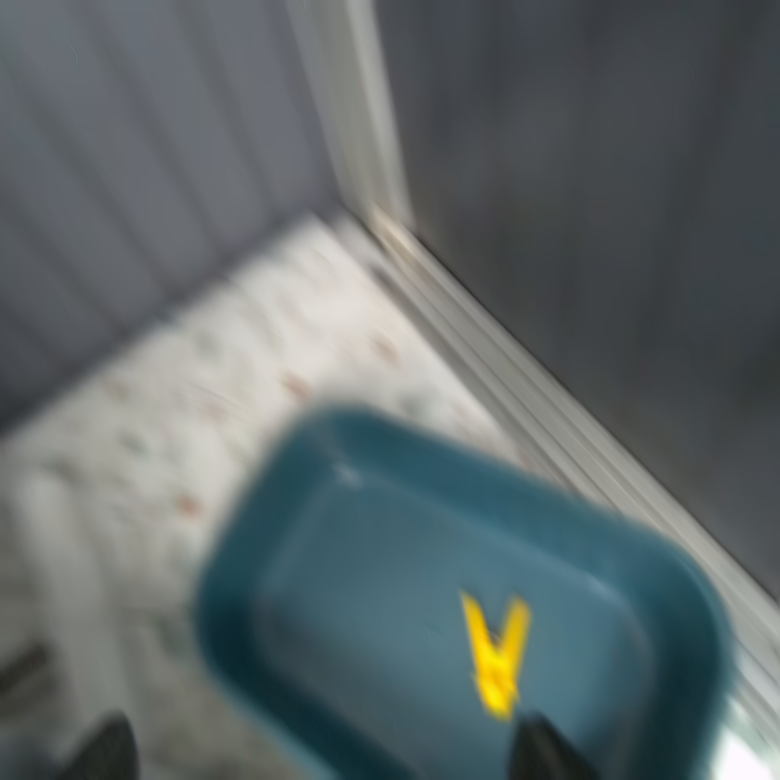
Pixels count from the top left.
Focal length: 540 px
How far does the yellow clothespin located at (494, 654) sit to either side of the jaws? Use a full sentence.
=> Taken left-right from the claw, the yellow clothespin located at (494, 654) is located 8.8 centimetres right.
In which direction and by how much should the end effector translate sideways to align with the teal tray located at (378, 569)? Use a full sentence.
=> I need to move sideways to line up with the teal tray located at (378, 569), and the move is 2.7 centimetres right.
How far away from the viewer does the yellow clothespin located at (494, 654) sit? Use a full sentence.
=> The image puts the yellow clothespin located at (494, 654) at a depth of 29.7 centimetres.
